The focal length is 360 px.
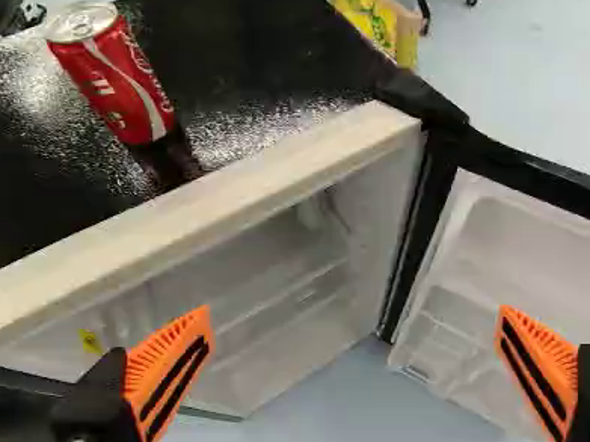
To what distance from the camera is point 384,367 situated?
0.945 metres

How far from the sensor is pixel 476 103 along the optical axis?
1.441 m

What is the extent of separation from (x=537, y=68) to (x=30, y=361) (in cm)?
194.5

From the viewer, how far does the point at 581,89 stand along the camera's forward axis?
1.410m

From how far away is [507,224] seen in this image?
0.350 meters

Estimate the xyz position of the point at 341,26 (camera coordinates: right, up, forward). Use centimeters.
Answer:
(5.7, 23.2, 43.5)

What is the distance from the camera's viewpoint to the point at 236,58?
1.396 feet

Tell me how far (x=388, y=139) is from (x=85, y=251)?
0.894 ft

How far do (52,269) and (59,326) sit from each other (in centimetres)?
8.0

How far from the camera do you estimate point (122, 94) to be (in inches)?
12.49

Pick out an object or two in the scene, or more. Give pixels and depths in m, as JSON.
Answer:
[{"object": "fridge", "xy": [171, 213], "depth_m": 0.318}, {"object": "red can", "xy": [110, 70], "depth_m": 0.300}]

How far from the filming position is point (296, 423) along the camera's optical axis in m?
0.903

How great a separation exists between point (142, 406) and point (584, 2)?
2.580 meters

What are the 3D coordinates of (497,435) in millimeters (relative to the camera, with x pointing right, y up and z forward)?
(504, -538, 816)

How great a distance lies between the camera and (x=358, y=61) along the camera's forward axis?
400 mm

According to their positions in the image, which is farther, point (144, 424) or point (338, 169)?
point (338, 169)

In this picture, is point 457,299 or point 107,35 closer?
point 107,35

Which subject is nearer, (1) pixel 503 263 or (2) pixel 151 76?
(2) pixel 151 76
